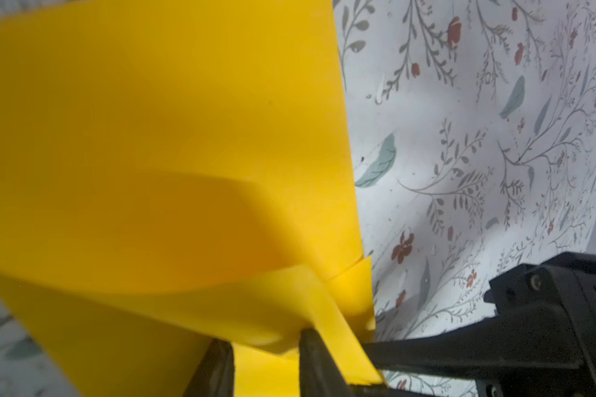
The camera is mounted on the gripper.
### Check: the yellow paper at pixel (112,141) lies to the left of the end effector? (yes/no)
yes

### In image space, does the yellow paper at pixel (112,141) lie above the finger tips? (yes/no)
yes

